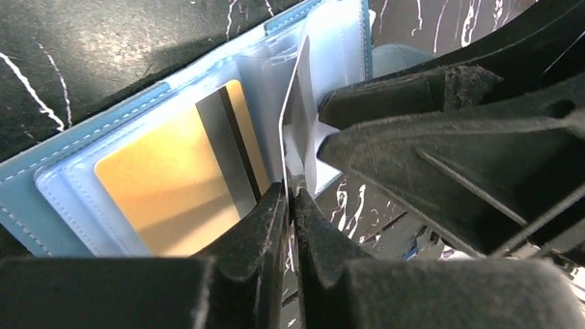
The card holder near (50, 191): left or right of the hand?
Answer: left
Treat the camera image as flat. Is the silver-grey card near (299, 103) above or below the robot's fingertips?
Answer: above
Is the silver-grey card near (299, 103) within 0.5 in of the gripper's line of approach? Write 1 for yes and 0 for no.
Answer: 0
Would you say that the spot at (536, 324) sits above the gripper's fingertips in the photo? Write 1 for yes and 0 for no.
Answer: 0
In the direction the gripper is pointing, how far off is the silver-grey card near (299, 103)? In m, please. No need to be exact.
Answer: 0.02 m
